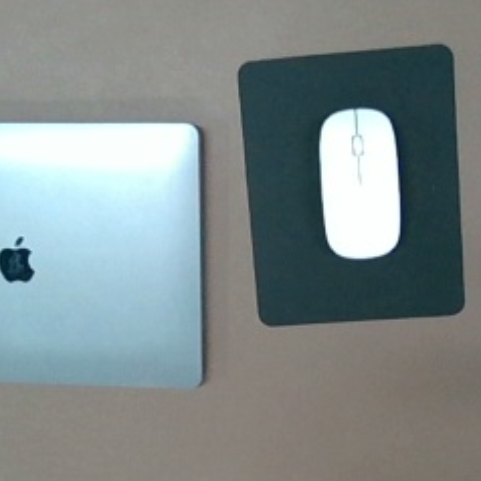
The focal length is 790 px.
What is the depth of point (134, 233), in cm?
62.3
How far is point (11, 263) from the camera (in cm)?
63.6
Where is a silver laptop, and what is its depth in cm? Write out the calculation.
Pixel: (9, 251)
Edges: (14, 124), (14, 380)
Apparent size = 380 - 124 = 256 px
Actual size ≈ 21.0 cm
Depth = focal length * actual size / apparent size = 790 * 21.0 / 256 = 64.8 cm
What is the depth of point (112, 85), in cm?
61.1
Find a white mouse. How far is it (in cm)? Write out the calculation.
Pixel: (358, 142)
Edges: (355, 110), (364, 257)
Apparent size = sqrt((364 - 355)^2 + (257 - 110)^2) = 147 px
Actual size ≈ 11.2 cm
Depth = focal length * actual size / apparent size = 790 * 11.2 / 147 = 60.2 cm
